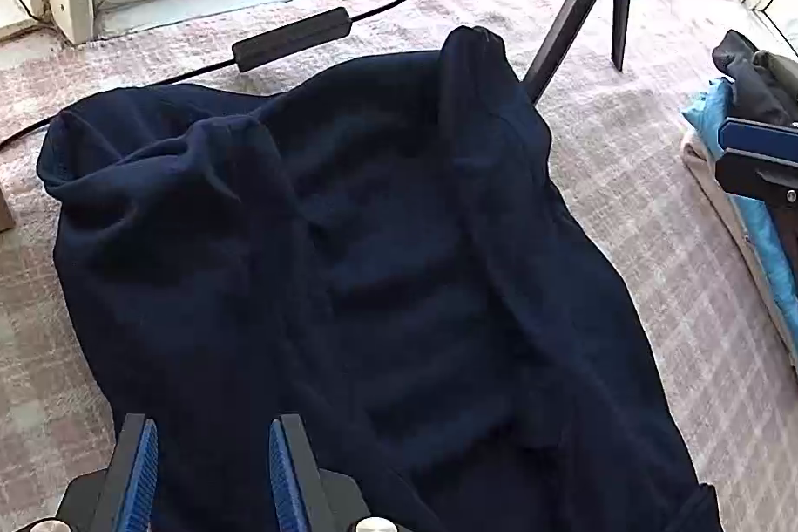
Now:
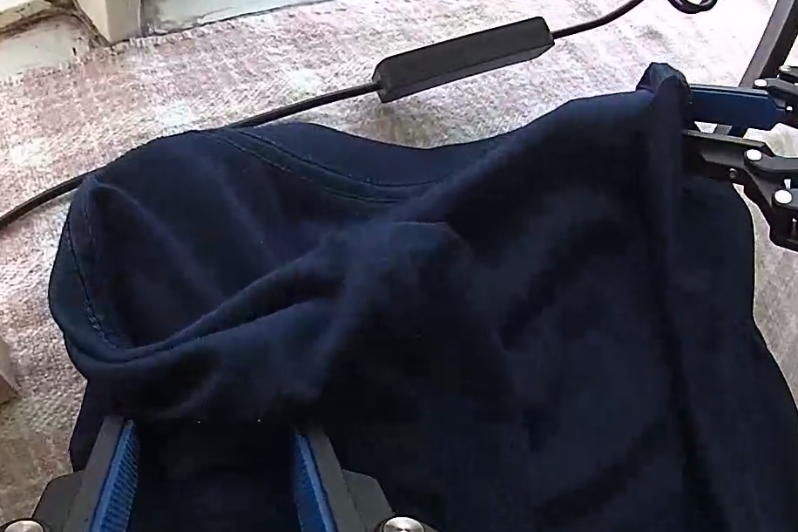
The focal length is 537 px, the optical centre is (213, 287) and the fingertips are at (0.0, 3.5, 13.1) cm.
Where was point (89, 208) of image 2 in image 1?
[60, 121]
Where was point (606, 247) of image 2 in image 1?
[396, 146]
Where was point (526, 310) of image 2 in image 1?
[319, 176]
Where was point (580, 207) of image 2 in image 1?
[362, 118]
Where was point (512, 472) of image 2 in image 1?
[308, 261]
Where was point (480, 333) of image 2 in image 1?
[272, 175]
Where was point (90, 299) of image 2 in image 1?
[57, 162]
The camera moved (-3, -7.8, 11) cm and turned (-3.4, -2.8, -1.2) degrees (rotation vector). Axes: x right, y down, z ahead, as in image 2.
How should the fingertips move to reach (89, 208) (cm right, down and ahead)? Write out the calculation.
Same point in image 1: (60, 121)
Lens distortion: too large to triangulate
Estimated depth ≈ 13.6 cm
Right of the camera = (x - centre x) · depth / focal length = (89 - 213) · 13.6 / 537 = -3.1 cm
Down from the camera = (y - centre y) · depth / focal length = (208 - 287) · 13.6 / 537 = -2.0 cm
Offset = (right, down, depth) - fingertips = (-3.1, -2.0, 13.6) - (0.0, 3.5, 13.1) = (-3.1, -5.5, 0.5) cm
Is that point where the fingertips would close? no
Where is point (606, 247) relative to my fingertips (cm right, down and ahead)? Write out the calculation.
Same point in image 1: (396, 146)
Lens distortion: too large to triangulate
Estimated depth ≈ 15.0 cm
Right of the camera ≈ 13.7 cm
Down from the camera ≈ -1.4 cm
Offset = (right, down, depth) - fingertips = (13.7, -1.4, 15.0) - (0.0, 3.5, 13.1) = (13.7, -4.9, 1.9) cm
Is that point where the fingertips would close? no
